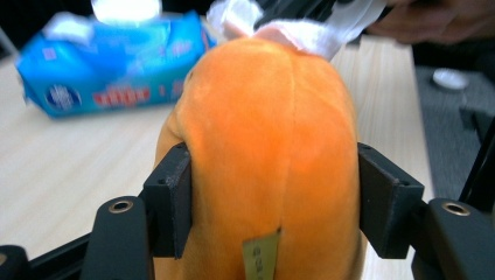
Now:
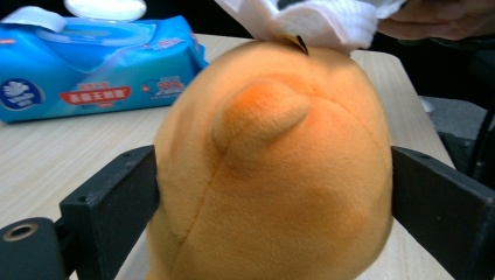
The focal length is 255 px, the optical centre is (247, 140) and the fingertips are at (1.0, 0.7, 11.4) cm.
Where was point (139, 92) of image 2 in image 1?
[156, 93]
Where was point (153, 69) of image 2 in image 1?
[168, 72]
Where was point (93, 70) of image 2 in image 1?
[118, 74]
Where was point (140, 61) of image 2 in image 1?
[157, 66]
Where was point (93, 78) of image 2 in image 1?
[119, 82]
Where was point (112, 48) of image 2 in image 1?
[133, 54]
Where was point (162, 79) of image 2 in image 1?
[176, 81]
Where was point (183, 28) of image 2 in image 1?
[195, 27]
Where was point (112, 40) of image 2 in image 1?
[133, 46]
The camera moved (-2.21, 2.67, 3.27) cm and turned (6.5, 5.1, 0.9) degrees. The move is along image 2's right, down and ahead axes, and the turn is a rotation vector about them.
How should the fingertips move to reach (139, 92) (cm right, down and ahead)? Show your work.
Match in image 1: (156, 93)
Lens distortion: small
Corrected for the turn = (156, 93) rotated by (-6.5, -5.1, -0.9) degrees = (130, 123)
Parallax in y = 123 - 92 = 31 px
Pixels from centre = 123 - 140 = -17 px
Depth = (focal length · move down - pixels from centre · move ahead) / parallax = (255 · 2.67 - (-17) · 3.27) / 31 = (680.85 - (-55.59)) / 31 = 736.44 / 31 = 23.8 cm
Right of the camera = (x - centre x) · depth / focal length = (139 - 247) · 23.8 / 255 = -10.1 cm
Down from the camera = (y - centre y) · depth / focal length = (92 - 140) · 23.8 / 255 = -4.5 cm
Offset = (right, down, depth) - fingertips = (-10.1, -4.5, 23.8) - (1.0, 0.7, 11.4) = (-11.1, -5.2, 12.4) cm
Between the fingers? no
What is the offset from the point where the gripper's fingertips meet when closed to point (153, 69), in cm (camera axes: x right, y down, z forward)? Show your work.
Match in image 1: (168, 72)
Lens distortion: small
Corrected for the turn = (168, 72) rotated by (-6.5, -5.1, -0.9) degrees = (144, 102)
Parallax in y = 102 - 69 = 33 px
Pixels from centre = 102 - 140 = -38 px
Depth = (focal length · move down - pixels from centre · move ahead) / parallax = (255 · 2.67 - (-38) · 3.27) / 33 = (680.85 - (-124.26)) / 33 = 805.11 / 33 = 24.4 cm
Right of the camera = (x - centre x) · depth / focal length = (153 - 247) · 24.4 / 255 = -9.0 cm
Down from the camera = (y - centre y) · depth / focal length = (69 - 140) · 24.4 / 255 = -6.8 cm
Offset = (right, down, depth) - fingertips = (-9.0, -6.8, 24.4) - (1.0, 0.7, 11.4) = (-10.0, -7.5, 13.0) cm
Between the fingers? no
